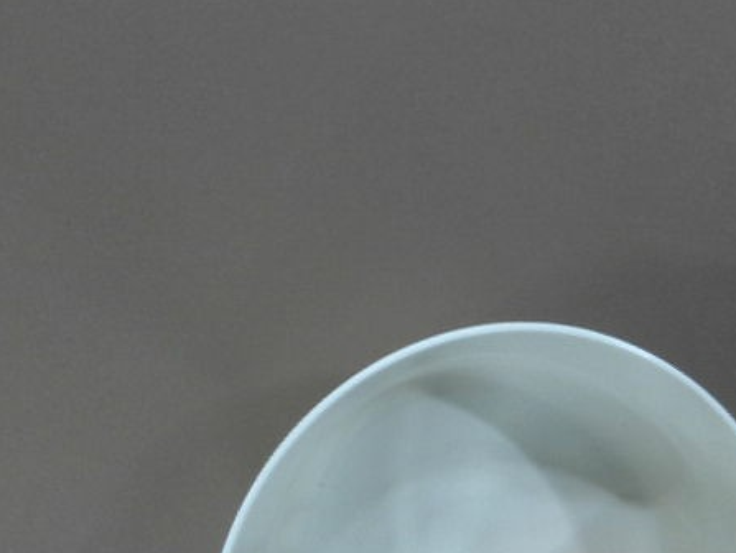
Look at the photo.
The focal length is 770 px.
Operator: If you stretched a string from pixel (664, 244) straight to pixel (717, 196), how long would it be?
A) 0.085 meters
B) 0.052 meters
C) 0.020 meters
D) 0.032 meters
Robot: C
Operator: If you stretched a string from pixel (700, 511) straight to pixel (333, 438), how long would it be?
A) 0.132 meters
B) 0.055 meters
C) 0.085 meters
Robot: C
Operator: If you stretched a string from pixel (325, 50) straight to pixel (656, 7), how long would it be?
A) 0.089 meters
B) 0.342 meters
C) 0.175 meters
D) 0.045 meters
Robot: A
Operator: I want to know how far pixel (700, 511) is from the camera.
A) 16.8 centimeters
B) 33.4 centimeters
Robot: A
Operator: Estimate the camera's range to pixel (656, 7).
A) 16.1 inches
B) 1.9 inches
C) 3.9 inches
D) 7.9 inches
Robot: D
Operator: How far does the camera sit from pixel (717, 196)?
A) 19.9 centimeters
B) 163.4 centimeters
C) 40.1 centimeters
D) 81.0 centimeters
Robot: A
